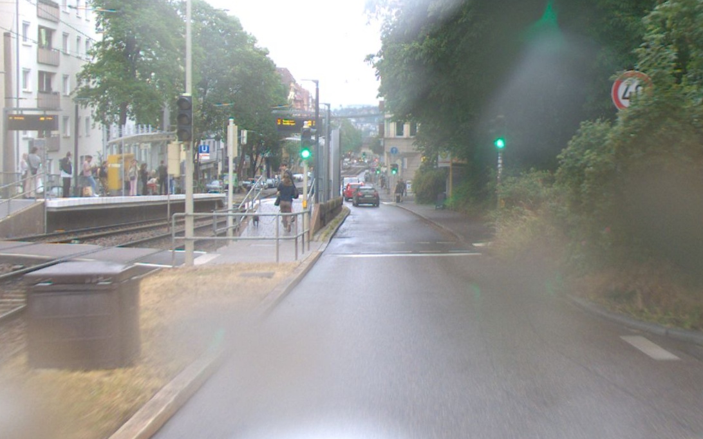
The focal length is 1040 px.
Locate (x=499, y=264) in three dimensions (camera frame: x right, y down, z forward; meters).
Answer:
(2.92, 0.84, 20.31)

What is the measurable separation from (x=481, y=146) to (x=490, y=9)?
1713 centimetres

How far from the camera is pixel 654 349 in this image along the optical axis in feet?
33.1

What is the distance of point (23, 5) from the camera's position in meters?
65.5

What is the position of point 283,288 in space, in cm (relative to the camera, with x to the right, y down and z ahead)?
(-98, 96, 1530)

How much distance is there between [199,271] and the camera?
19195 mm

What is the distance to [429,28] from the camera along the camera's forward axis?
103 ft

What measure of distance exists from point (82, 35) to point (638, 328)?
72.2 metres

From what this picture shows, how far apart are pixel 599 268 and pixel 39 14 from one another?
61818 millimetres

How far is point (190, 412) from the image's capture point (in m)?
7.20

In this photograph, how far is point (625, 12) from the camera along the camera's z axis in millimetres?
28274

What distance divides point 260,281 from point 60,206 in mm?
21134

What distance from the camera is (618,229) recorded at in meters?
11.6

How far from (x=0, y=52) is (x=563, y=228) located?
54.9 m

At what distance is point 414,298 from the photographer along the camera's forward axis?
47.6 ft

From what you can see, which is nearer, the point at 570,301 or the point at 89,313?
the point at 89,313

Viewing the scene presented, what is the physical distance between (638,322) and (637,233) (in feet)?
4.20

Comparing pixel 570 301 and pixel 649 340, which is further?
pixel 570 301

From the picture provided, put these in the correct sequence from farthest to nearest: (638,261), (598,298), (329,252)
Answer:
(329,252), (598,298), (638,261)

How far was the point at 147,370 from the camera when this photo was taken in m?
9.02

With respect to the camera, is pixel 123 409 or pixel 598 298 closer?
pixel 123 409

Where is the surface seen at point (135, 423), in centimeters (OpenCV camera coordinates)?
(-135, 121, 674)

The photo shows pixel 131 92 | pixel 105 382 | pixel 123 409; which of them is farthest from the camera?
pixel 131 92
